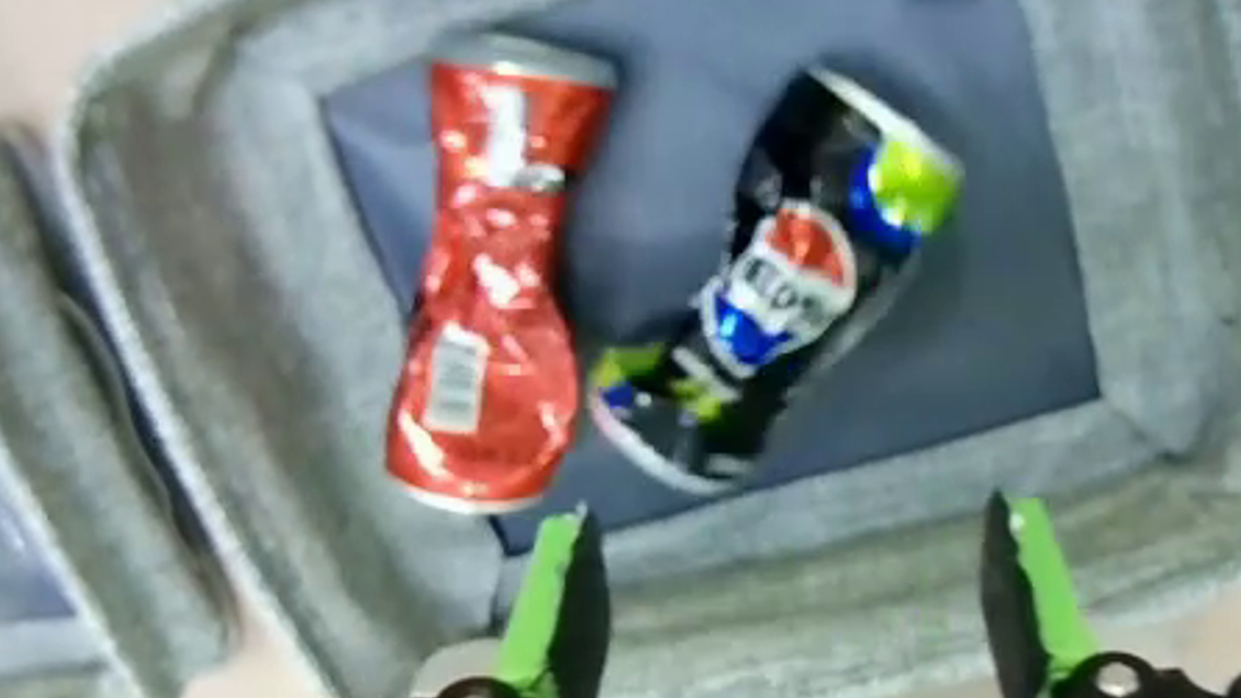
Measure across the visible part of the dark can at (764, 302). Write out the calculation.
Actual span ≈ 11.2 cm
Edges: (649, 468), (896, 112)
Span in the image = √((896 − 649)² + (468 − 112)²) = 433 px
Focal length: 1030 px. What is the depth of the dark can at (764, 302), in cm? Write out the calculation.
Depth = focal length × actual span / span in the image = 1030 × 11.2 / 433 = 26.6 cm
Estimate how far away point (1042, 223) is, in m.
0.29
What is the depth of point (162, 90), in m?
0.25
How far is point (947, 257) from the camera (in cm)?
29.5
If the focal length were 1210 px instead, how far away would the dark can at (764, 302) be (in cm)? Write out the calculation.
Depth = focal length × actual span / span in the image = 1210 × 11.2 / 433 = 31.3 cm
